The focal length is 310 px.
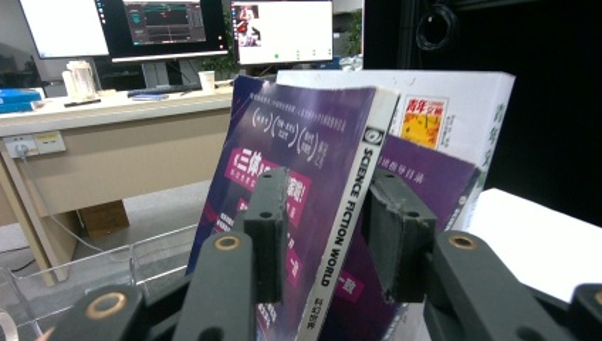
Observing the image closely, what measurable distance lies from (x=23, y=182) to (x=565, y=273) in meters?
1.610

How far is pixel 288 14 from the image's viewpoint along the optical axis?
1.737m

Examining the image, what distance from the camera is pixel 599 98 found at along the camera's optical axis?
90.4cm

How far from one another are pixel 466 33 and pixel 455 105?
1277 mm

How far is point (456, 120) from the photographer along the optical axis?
161mm

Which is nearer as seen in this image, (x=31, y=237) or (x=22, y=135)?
(x=22, y=135)

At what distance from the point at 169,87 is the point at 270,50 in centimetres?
60.7

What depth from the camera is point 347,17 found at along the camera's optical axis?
4933 millimetres

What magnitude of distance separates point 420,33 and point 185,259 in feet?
4.411

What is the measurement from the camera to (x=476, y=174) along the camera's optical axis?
119 millimetres

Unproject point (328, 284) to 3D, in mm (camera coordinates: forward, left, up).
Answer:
(89, -9, -33)

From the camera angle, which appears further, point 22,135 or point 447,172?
point 22,135

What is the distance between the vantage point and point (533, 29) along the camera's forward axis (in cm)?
101.6

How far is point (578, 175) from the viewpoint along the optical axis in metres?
0.997

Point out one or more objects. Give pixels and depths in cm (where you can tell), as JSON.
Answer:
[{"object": "purple book", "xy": [313, 192]}, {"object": "white book", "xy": [439, 105], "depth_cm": 16.7}]

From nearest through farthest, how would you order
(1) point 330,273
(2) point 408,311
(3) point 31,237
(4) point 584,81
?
(1) point 330,273
(2) point 408,311
(4) point 584,81
(3) point 31,237

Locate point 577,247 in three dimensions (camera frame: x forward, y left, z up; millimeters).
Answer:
(422, -385, -107)

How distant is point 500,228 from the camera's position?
47.2 cm
